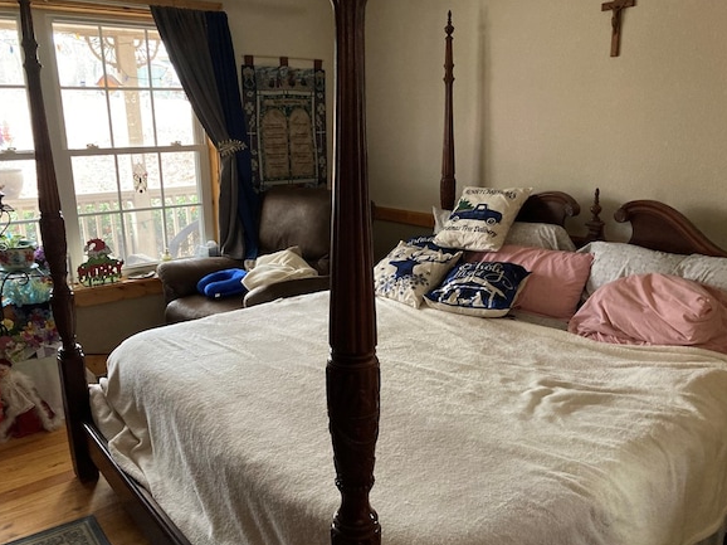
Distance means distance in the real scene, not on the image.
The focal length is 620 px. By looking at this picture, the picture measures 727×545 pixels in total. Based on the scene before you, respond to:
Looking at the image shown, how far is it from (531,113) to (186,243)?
2.33m

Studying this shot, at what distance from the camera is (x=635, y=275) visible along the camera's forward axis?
7.89 feet

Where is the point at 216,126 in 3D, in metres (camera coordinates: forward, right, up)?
(3.85, -0.92, 0.91)

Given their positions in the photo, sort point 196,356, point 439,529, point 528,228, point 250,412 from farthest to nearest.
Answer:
point 528,228 → point 196,356 → point 250,412 → point 439,529

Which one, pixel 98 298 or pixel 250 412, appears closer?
pixel 250 412

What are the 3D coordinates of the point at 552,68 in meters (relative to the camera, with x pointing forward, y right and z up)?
(3.12, 0.95, 1.03)

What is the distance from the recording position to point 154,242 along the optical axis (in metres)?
3.96

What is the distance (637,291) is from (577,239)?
0.79 m

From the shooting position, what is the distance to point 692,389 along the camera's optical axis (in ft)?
6.09

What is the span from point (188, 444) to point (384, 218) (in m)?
2.73

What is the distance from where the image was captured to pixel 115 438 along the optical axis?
7.27ft

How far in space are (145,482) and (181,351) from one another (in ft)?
1.57

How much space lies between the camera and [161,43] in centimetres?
376

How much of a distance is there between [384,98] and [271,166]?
896 millimetres

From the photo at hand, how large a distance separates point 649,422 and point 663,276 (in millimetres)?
812

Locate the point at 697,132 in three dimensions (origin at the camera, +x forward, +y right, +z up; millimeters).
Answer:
(2616, 1408, 589)

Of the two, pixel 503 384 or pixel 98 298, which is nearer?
pixel 503 384

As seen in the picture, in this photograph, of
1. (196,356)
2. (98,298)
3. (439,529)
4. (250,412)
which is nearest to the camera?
(439,529)

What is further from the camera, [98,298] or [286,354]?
[98,298]

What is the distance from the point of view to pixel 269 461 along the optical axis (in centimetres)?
152

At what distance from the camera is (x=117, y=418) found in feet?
7.67

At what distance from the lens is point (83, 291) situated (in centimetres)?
355

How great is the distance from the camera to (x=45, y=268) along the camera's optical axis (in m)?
3.15
